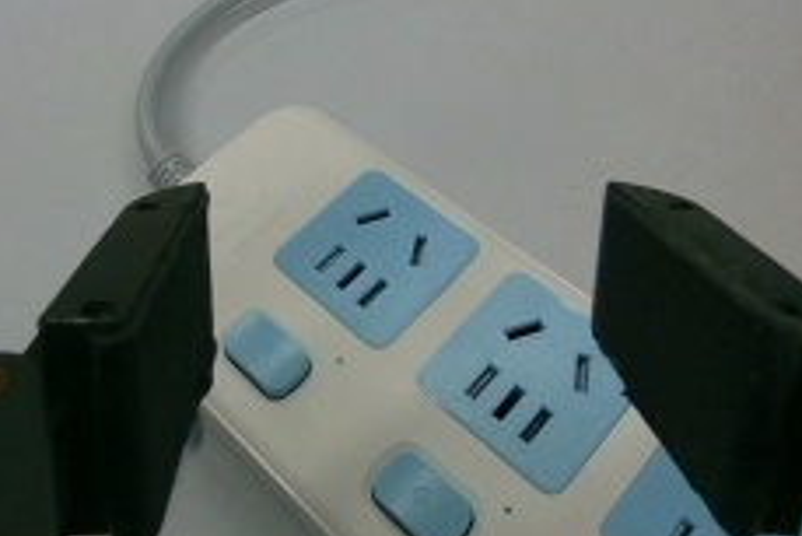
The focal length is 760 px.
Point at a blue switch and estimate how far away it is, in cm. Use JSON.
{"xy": [411, 492], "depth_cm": 13.7}
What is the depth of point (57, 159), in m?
0.23
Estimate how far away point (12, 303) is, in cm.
20.3
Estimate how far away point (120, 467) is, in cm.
7.2
